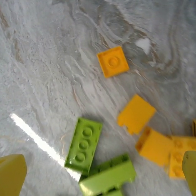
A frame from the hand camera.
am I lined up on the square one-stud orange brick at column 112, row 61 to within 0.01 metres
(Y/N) N
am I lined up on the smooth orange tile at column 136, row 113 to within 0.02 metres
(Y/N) N
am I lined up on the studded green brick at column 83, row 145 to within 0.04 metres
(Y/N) N
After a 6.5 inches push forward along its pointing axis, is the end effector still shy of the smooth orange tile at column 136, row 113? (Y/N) N
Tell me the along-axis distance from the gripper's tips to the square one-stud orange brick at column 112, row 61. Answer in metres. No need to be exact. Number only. 0.13
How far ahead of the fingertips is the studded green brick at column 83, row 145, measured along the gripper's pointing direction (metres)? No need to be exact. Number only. 0.09
